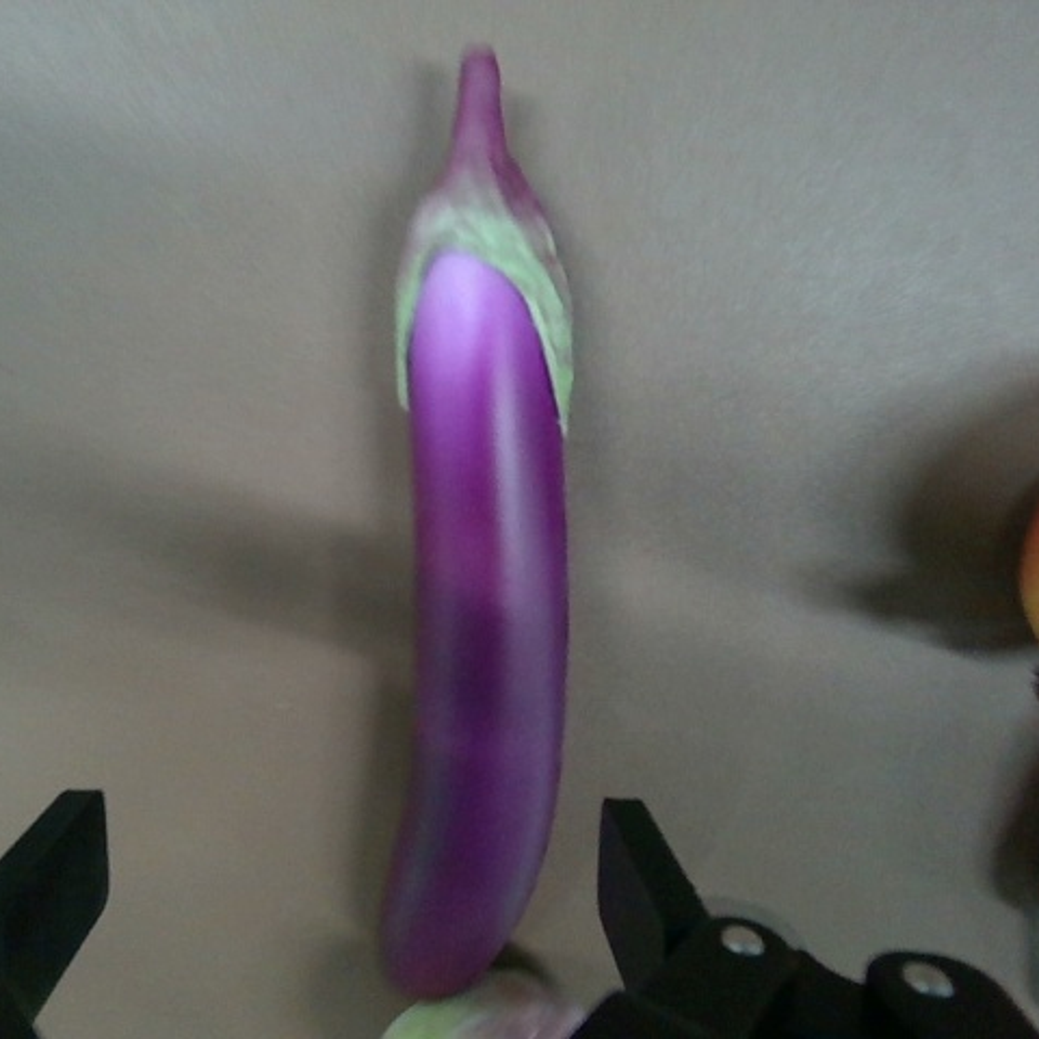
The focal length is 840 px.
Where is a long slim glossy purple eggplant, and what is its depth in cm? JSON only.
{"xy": [479, 384], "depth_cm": 17.3}
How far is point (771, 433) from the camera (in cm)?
21.2
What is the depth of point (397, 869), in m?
0.232
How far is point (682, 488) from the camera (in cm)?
21.7
